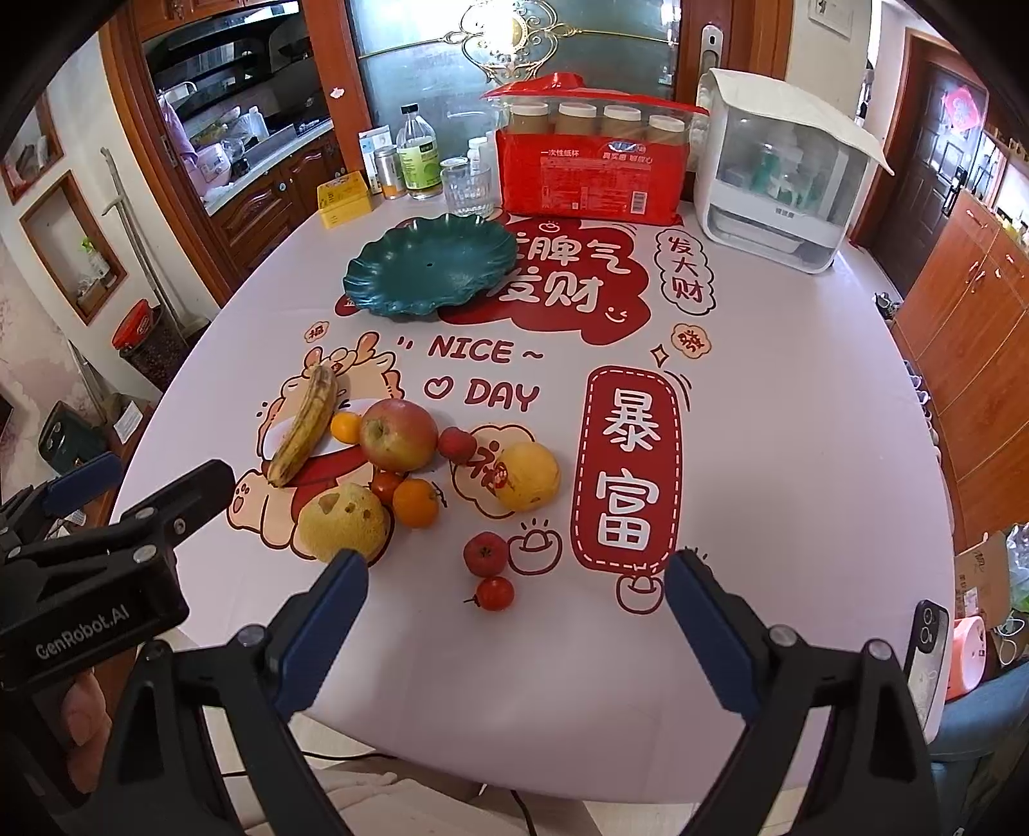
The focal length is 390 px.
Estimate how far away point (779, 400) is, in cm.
36.8
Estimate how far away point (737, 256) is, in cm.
50.5
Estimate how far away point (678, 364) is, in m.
0.398
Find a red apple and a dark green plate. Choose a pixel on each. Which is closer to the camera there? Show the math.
Red apple: at (398, 431), depth ≈ 30.8 cm
Dark green plate: at (426, 265), depth ≈ 50.2 cm
Comparison: 30.8 < 50.2
Closer to the camera: red apple
